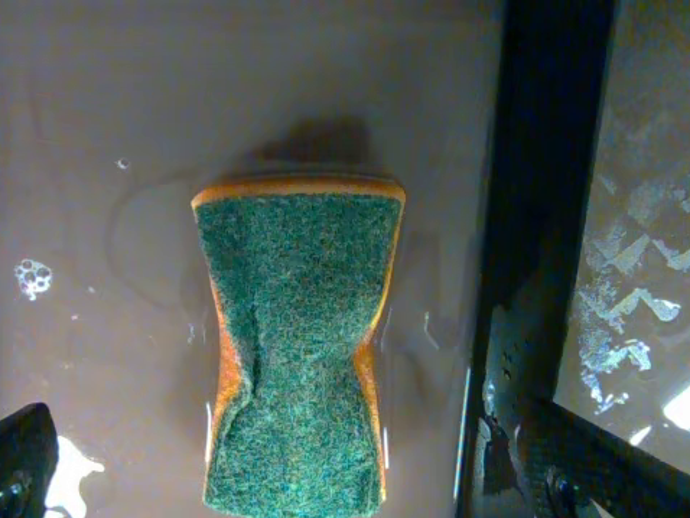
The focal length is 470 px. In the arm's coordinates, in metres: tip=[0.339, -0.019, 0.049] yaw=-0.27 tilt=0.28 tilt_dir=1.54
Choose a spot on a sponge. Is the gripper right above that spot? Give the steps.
Sponge: pixel (298, 233)
Spot straight below the gripper: (295, 373)
Offset right in the image ≈ 0.000 m
Offset up in the image ≈ 0.036 m
Image right, in the arm's axes = (cos(yaw), sin(yaw)) = (cos(-0.27), sin(-0.27)) = (0.964, -0.267)
Image up, in the arm's axes = (-sin(yaw), cos(yaw)) = (0.267, 0.964)
Move = offset right · image right + offset up · image up = 0.000 · (0.964, -0.267) + 0.036 · (0.267, 0.964) = (0.010, 0.035) m
Target = tip + move = (0.339, -0.019) + (0.010, 0.035) = (0.349, 0.016) m
Distance to move = √(0.010² + 0.035²) = 0.036 m
Lined up (within 0.02 m)? 0.036 ≥ 0.02, so no
